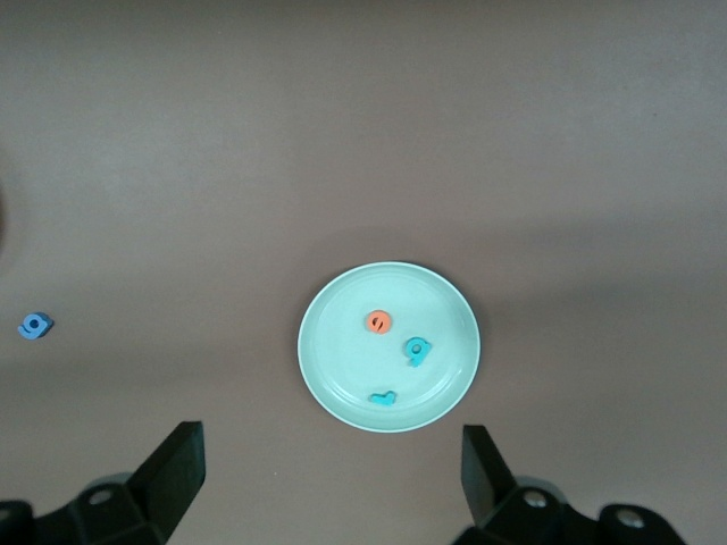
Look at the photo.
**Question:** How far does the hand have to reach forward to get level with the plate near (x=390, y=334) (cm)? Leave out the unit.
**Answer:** 33.0

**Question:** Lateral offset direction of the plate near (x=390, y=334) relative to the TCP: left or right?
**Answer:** right

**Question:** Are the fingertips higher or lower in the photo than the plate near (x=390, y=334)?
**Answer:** lower

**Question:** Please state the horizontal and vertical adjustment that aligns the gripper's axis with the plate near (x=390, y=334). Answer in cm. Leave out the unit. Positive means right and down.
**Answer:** 4.1, 4.6

